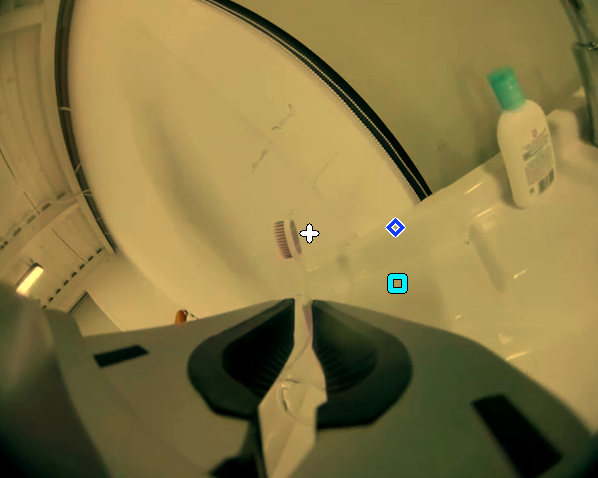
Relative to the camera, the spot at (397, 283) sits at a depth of twenty centimetres.
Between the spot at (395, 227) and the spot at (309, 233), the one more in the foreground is the spot at (395, 227).
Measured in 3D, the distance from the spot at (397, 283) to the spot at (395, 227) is seven centimetres.
